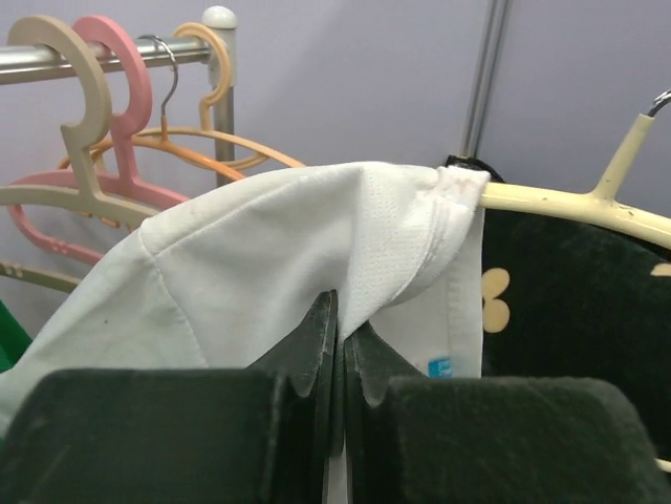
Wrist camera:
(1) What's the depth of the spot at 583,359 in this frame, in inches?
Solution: 19.5 in
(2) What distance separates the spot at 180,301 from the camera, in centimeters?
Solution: 15.1 cm
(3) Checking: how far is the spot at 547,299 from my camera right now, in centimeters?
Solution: 54.5 cm
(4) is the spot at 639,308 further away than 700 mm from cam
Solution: No
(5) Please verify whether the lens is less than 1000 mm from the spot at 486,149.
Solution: Yes
